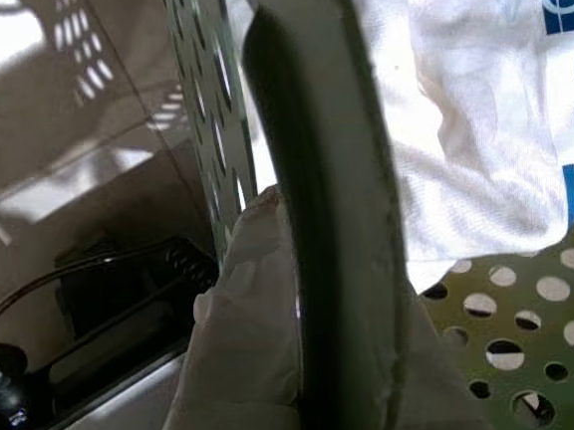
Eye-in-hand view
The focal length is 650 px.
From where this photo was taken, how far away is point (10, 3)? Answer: Around 528mm
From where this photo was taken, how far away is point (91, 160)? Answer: Around 599mm
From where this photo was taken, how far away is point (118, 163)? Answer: Around 611mm
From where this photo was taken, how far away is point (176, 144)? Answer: Around 628mm
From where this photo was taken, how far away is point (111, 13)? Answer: Around 565mm
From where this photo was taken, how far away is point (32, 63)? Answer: Around 550mm
